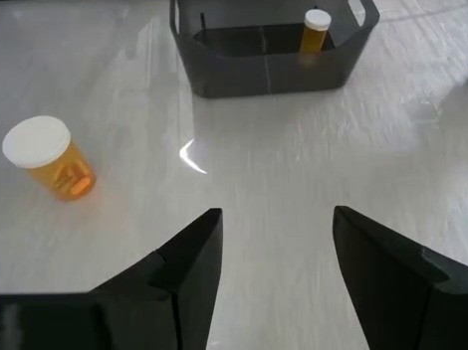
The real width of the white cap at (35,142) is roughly 4.3 cm.
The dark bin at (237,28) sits 40.4 cm from the camera.
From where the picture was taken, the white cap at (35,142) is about 23.9 cm away.
